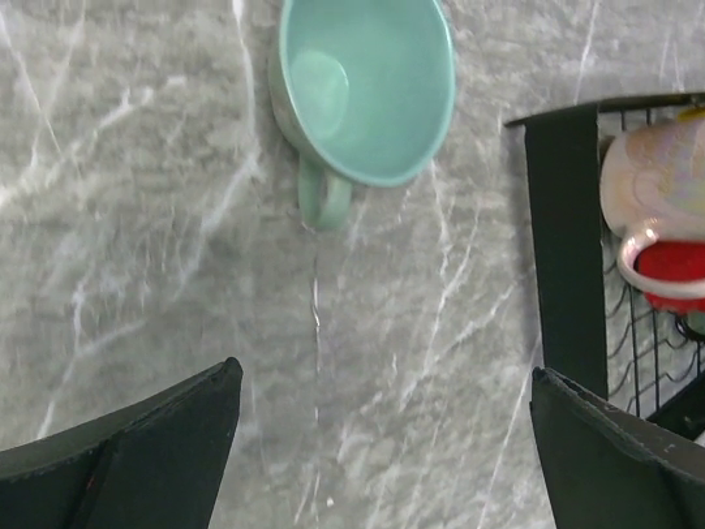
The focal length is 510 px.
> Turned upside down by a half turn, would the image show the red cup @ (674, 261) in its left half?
Yes
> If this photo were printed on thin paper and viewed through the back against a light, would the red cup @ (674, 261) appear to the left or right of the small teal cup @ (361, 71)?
Left
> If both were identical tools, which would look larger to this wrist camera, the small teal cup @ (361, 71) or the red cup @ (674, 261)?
The small teal cup
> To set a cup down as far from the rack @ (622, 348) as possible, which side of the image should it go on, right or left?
Left
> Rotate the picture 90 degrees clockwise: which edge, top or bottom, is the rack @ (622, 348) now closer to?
Bottom
